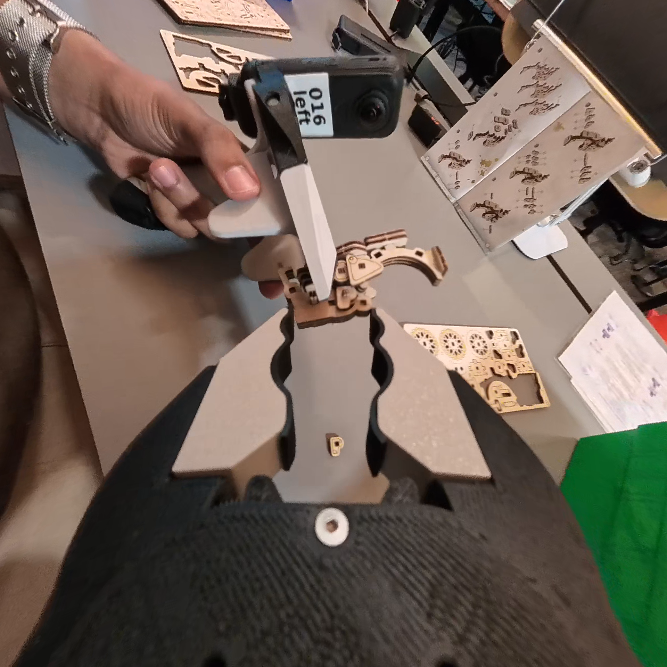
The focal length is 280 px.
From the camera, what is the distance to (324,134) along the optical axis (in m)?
0.21

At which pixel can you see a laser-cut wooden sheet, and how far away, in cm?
(480, 364), 28.4 cm

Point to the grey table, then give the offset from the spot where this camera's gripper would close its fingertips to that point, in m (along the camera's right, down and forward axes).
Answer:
[144, 288], offset (-0.128, -0.016, 0.038)

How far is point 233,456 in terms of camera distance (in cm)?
6.5

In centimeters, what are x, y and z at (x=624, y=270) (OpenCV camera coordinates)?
(261.5, -56.6, 251.3)

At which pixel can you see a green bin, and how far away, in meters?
[613, 541], 0.187 meters

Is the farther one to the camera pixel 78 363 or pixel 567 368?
pixel 567 368

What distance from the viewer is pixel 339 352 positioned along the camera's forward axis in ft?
0.75

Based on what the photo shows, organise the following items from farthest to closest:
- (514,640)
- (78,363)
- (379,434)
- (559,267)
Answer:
(559,267), (78,363), (379,434), (514,640)

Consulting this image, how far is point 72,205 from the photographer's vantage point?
0.19 metres

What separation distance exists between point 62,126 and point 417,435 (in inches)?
11.06

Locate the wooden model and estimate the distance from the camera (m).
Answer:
(357, 274), 0.139 m

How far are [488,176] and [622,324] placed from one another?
0.33 meters

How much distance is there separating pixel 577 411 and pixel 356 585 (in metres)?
0.39

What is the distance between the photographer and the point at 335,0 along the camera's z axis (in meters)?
0.53

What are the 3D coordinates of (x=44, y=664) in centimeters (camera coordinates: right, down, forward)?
(-4.0, 4.6, 3.9)

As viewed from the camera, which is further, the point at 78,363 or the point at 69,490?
the point at 69,490

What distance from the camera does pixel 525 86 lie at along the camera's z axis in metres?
0.33

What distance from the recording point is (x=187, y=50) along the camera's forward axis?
0.31 m

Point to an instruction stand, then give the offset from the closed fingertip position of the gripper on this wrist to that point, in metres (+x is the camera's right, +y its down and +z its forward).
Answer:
(534,144), offset (0.239, -0.211, 0.181)

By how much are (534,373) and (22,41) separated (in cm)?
47.1

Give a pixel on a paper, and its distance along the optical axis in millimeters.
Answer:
(620, 364), 394 millimeters

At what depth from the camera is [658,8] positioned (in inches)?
10.97
